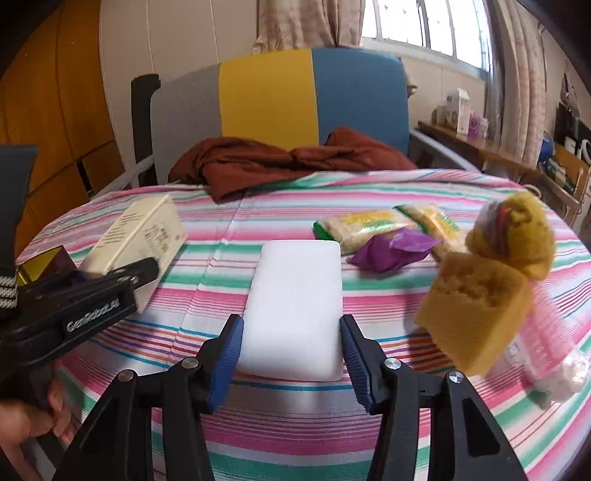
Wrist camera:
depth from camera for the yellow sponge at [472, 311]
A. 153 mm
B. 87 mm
B
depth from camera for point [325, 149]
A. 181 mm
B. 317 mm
B
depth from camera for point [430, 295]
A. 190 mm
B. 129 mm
B
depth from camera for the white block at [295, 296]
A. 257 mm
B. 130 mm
B
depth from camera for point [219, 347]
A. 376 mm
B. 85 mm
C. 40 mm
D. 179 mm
B
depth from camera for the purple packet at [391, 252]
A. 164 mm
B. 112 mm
A
